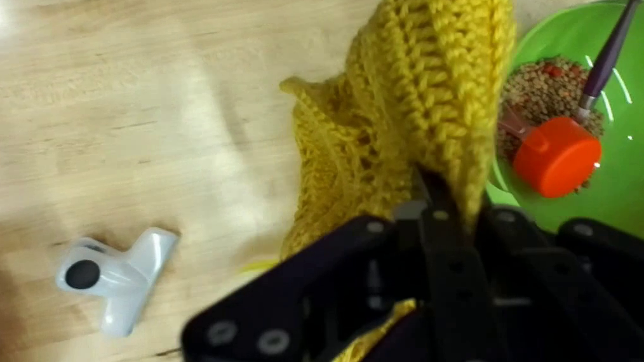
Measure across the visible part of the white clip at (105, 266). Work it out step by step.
Physical span ≈ 7.0 cm
Edge pixels: (67, 247), (152, 290)
Span in pixels = √((152 − 67)² + (290 − 247)²) = 95 px
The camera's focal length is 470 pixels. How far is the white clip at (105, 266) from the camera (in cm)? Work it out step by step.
Distance from the camera = focal length × physical span / span in pixels = 470 × 7.0 / 95 = 34.6 cm
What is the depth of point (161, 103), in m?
0.376
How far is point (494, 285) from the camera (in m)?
0.125
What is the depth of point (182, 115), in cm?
37.9
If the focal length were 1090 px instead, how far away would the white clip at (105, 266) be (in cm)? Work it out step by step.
Distance from the camera = focal length × physical span / span in pixels = 1090 × 7.0 / 95 = 80.3 cm
